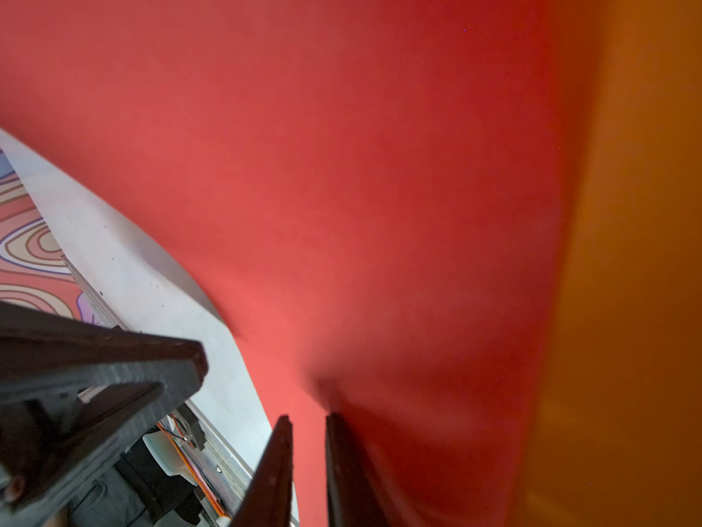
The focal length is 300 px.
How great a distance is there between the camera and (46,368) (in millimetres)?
81

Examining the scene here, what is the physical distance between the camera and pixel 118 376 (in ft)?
0.310

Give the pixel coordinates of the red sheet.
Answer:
[317,192]

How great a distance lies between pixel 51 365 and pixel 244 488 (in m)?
0.288

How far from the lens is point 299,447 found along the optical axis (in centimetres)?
13.7

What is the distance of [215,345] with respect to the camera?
0.152 metres

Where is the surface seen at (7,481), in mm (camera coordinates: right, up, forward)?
(-111, -66, 82)

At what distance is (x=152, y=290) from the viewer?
0.178 m

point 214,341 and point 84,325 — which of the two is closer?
point 84,325

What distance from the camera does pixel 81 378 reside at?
3.42 inches

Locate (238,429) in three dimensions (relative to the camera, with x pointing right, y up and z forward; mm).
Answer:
(-83, -113, 206)

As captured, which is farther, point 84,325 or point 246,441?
point 246,441

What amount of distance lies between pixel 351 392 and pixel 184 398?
7.1 cm

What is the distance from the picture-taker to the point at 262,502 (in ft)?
0.197

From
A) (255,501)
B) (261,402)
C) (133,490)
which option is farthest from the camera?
(133,490)

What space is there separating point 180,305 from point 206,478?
1.758ft

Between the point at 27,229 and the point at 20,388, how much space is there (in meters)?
0.546

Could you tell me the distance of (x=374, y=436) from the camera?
0.311 feet
